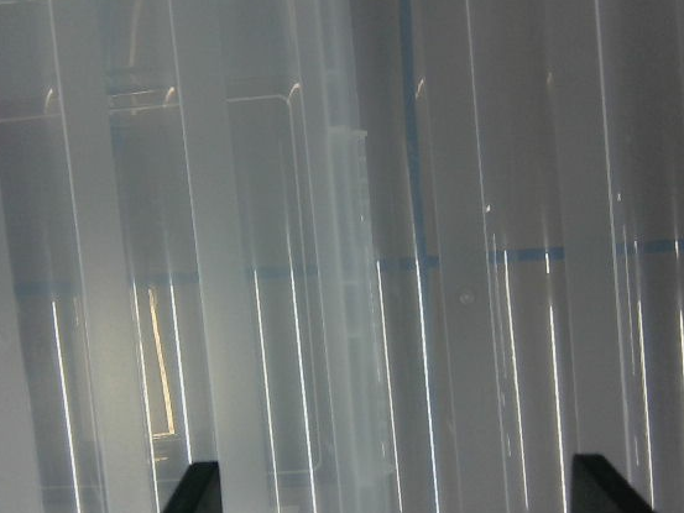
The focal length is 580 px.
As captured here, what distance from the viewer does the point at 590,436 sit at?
473 mm

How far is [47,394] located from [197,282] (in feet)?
0.517

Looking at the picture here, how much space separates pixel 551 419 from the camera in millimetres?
474

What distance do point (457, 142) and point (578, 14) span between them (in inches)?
5.48

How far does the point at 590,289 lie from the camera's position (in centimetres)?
46.8

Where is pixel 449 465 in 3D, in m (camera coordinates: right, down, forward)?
(0.090, 0.175, 0.478)

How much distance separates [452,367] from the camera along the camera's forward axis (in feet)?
1.557

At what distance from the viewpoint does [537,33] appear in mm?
460

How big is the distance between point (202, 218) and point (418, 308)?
192mm

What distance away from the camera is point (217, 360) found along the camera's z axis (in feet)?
1.563

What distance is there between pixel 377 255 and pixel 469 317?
91 millimetres

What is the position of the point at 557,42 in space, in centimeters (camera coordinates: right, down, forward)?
(17.2, -17.1, 45.9)

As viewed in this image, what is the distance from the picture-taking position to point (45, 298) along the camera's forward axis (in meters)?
0.476

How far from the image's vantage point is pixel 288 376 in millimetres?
477

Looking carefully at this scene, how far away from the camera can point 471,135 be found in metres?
0.465

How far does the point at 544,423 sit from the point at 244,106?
1.176 feet

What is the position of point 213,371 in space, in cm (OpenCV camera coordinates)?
(-10.6, 9.5, 47.7)

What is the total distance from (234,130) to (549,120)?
0.835ft
